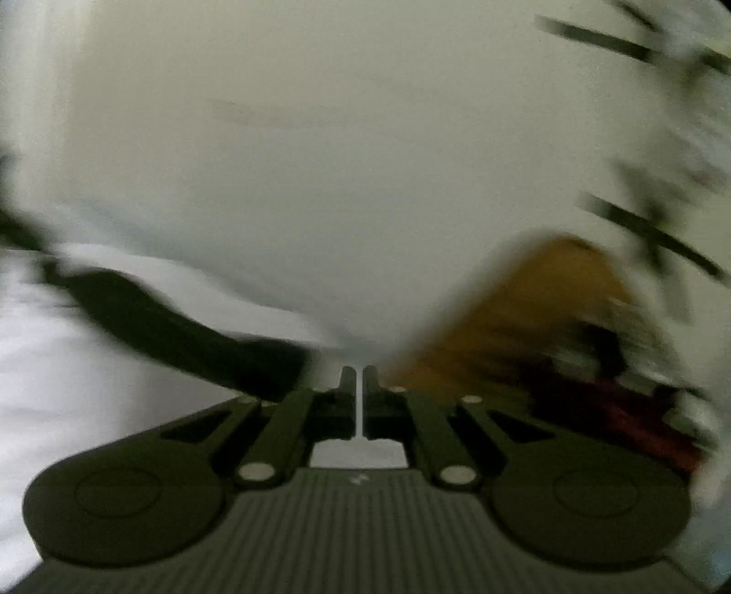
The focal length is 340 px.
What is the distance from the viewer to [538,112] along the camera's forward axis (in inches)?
8.40

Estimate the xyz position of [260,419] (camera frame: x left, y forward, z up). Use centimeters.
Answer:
(2.9, 8.4, -3.1)

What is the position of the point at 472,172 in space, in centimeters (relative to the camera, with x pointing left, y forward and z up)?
(-8.5, 25.3, 10.9)

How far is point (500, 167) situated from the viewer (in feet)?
0.80

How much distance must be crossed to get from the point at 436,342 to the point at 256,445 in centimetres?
28.0

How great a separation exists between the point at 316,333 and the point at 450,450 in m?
0.32

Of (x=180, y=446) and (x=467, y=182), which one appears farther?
(x=467, y=182)

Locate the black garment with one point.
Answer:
[182, 333]

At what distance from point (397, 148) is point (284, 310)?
21.4 centimetres

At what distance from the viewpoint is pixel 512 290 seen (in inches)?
11.06

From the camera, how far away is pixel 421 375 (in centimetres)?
33.9

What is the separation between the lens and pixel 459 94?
228mm

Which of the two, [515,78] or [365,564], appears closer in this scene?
[365,564]

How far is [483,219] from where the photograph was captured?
0.27 metres

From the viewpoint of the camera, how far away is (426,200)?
0.28m

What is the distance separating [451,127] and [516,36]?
104 mm

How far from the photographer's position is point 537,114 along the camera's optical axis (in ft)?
0.70

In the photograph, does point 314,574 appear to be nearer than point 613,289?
Yes
